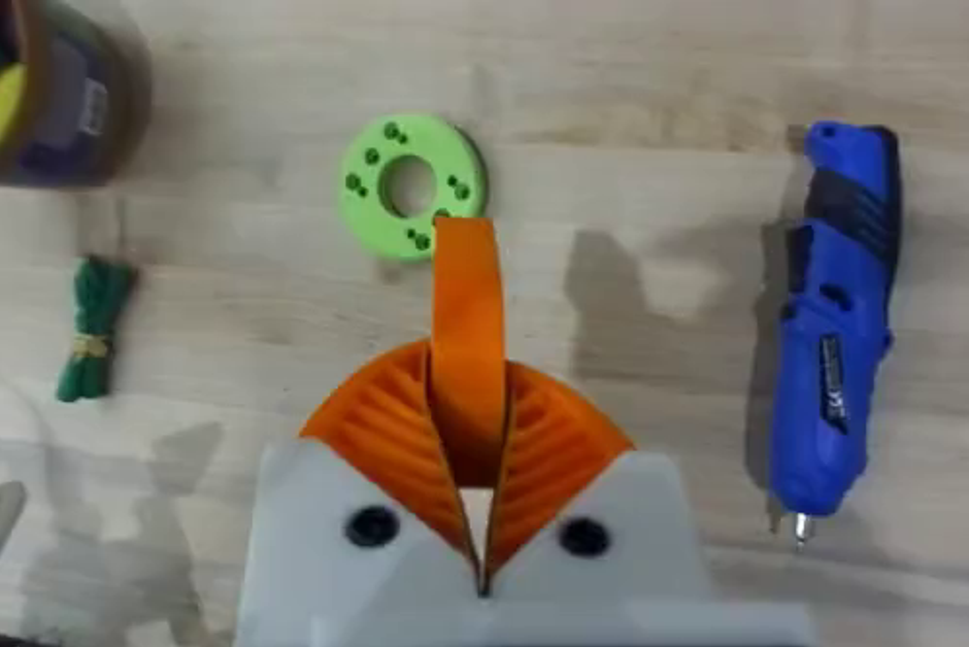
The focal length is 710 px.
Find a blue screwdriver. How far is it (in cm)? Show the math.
Location: (843, 243)
Opposite edges: (820, 515), (854, 126)
Apparent size = sqrt((854 - 820)^2 + (515 - 126)^2) = 390 px
Actual size: about 19.8 cm
Distance = focal length * actual size / apparent size = 710 * 19.8 / 390 = 36.0 cm
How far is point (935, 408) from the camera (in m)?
0.39
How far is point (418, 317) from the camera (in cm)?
44.8
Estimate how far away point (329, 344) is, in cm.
46.4
